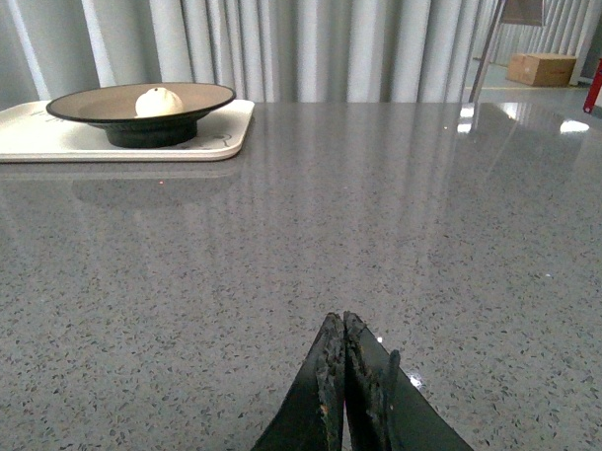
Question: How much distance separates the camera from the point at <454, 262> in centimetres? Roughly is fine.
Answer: In camera coordinates, the point at <454, 262> has a depth of 27 cm.

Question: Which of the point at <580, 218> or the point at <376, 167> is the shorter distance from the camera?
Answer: Between the point at <580, 218> and the point at <376, 167>, the lens is nearest to the point at <580, 218>.

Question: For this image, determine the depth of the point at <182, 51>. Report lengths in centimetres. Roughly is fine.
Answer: In this image, the depth of the point at <182, 51> is roughly 69 cm.

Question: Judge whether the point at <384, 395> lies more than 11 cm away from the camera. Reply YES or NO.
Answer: NO.

